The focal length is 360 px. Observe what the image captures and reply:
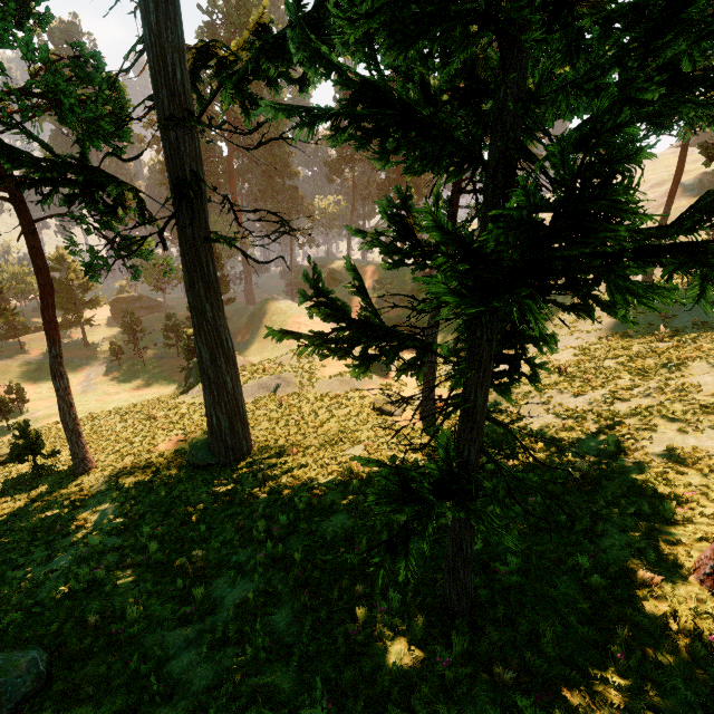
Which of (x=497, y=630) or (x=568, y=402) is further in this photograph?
(x=568, y=402)

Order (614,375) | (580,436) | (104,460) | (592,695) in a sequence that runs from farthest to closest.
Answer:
1. (104,460)
2. (614,375)
3. (580,436)
4. (592,695)

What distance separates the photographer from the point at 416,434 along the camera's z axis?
617 inches

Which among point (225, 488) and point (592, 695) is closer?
point (592, 695)

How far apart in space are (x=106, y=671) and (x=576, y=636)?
7.73 metres

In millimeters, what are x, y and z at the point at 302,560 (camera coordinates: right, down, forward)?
(-1248, 4696, 8234)

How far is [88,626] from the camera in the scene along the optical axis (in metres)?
7.09

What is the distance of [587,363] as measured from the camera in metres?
17.4

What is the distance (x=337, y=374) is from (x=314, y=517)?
1500 centimetres

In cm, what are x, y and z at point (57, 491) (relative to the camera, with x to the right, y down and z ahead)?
(-1523, 684, 1816)

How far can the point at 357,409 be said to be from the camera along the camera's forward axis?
19625 mm

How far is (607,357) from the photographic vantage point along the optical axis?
55.6 feet

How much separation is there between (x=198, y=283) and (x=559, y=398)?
52.4 feet

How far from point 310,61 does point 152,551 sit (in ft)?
37.7

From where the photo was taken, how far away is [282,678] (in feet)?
17.3

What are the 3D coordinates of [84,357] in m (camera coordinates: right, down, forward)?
(-37.94, 0.08, 49.66)

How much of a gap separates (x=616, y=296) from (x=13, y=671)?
31.6 feet

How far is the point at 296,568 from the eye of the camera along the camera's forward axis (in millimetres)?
7551

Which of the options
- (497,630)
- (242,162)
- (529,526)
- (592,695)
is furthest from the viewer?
(242,162)

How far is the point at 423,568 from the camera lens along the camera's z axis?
23.4ft

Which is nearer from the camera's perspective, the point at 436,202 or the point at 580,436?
the point at 436,202

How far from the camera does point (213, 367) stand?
52.2 ft

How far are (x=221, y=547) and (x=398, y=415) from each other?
1032cm
